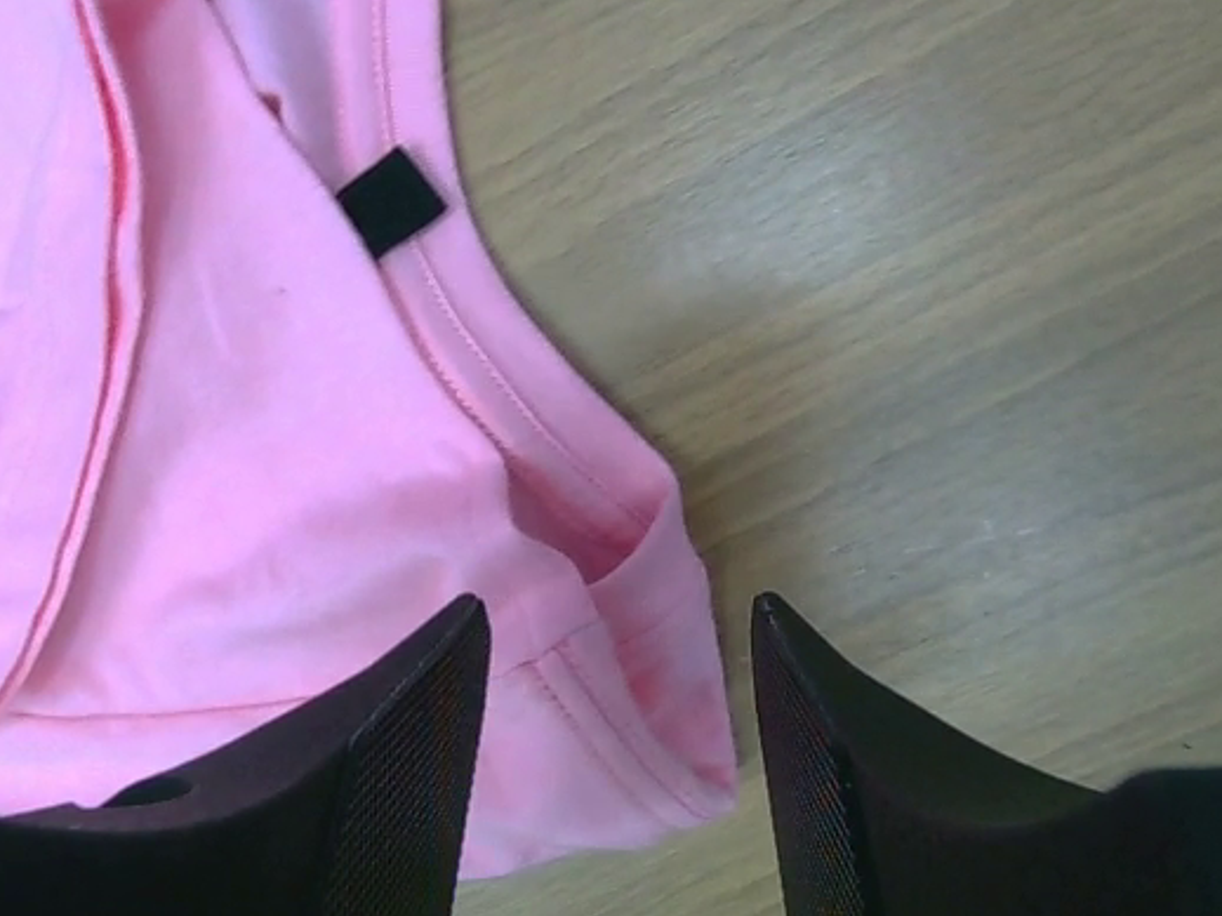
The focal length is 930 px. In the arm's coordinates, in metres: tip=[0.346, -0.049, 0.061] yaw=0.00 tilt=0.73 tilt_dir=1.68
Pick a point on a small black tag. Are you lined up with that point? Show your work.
Small black tag: pixel (392, 203)
Where the gripper would land, going straight down: (639, 564)
Offset right in the picture ≈ -0.050 m
Offset up in the picture ≈ 0.072 m
Picture right, in the arm's axes = (cos(yaw), sin(yaw)) = (cos(0.00), sin(0.00)) = (1.000, 0.000)
Picture up, in the arm's axes = (-sin(yaw), cos(yaw)) = (0.000, 1.000)
Move = offset right × picture right + offset up × picture up = -0.050 × (1.000, 0.000) + 0.072 × (0.000, 1.000) = (-0.050, 0.072) m
Goal = tip + move = (0.346, -0.049) + (-0.050, 0.072) = (0.296, 0.023) m
Distance to move = √((-0.050)² + 0.072²) = 0.088 m
Lined up (within 0.02 m)? 0.088 ≥ 0.02, so no
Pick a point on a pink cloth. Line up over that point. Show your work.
Pink cloth: pixel (208, 450)
Where the gripper would land, going straight down: (639, 564)
Offset right in the picture ≈ -0.094 m
Offset up in the picture ≈ 0.023 m
Picture right, in the arm's axes = (cos(yaw), sin(yaw)) = (cos(0.00), sin(0.00)) = (1.000, 0.000)
Picture up, in the arm's axes = (-sin(yaw), cos(yaw)) = (0.000, 1.000)
Move = offset right × picture right + offset up × picture up = -0.094 × (1.000, 0.000) + 0.023 × (0.000, 1.000) = (-0.094, 0.023) m
Goal = tip + move = (0.346, -0.049) + (-0.094, 0.023) = (0.252, -0.026) m
Distance to move = √((-0.094)² + 0.023²) = 0.097 m
Lined up already (within 0.02 m)? 0.097 ≥ 0.02, so no
